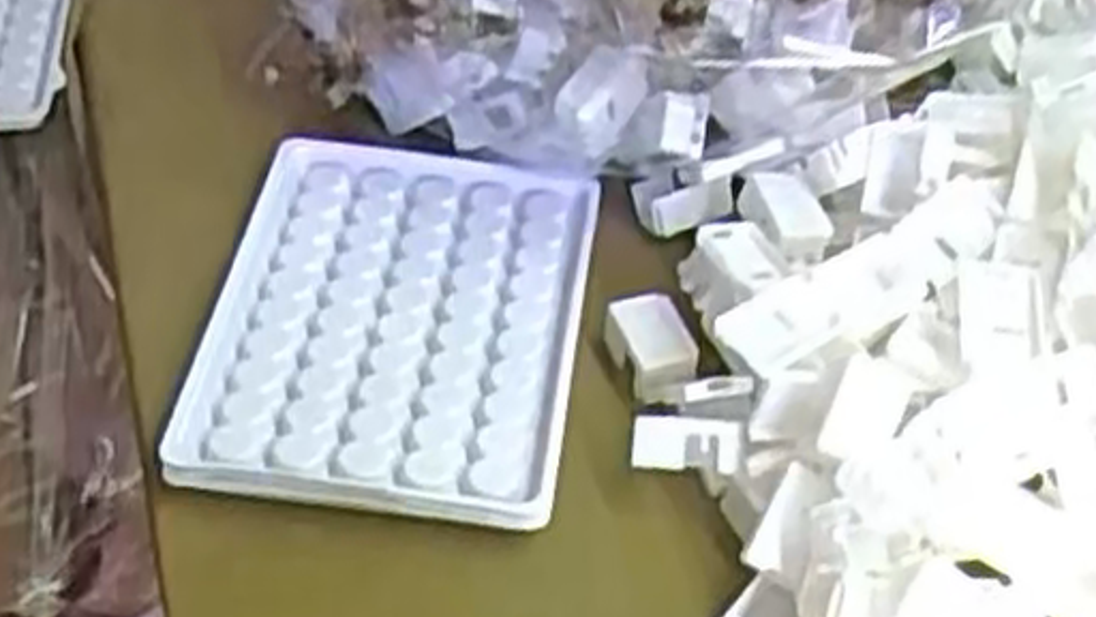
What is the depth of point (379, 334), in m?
0.417
